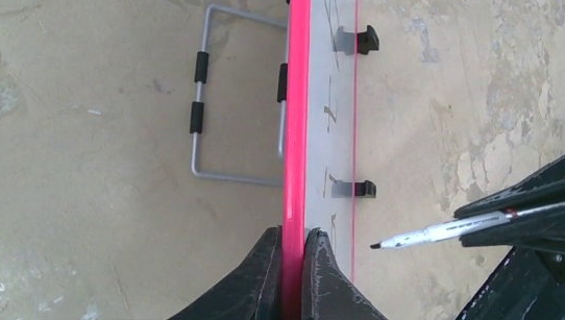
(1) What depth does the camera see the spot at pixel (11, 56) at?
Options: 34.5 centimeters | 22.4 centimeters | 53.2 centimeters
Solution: 34.5 centimeters
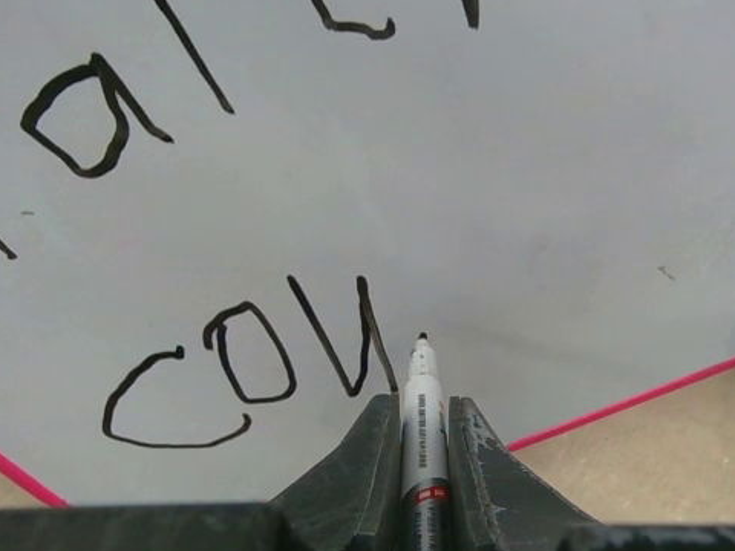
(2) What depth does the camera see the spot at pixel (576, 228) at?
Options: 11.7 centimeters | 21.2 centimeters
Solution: 21.2 centimeters
